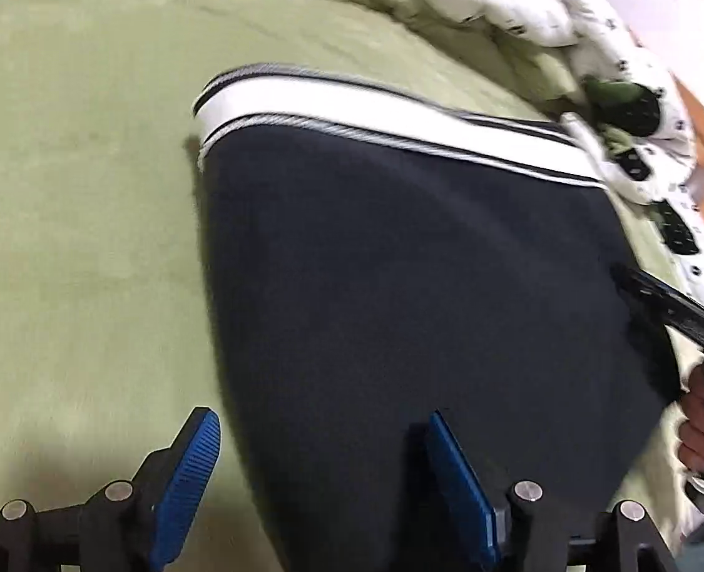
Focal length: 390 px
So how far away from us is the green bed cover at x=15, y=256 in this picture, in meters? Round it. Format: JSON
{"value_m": 0.12}

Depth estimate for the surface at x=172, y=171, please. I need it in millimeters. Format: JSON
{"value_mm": 181}

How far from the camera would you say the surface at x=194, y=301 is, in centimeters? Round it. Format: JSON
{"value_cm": 15}

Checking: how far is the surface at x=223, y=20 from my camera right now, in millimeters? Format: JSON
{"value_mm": 306}

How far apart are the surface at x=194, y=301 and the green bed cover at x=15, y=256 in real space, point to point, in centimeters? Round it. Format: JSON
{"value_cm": 9}

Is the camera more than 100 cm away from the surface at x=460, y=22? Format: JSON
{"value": false}

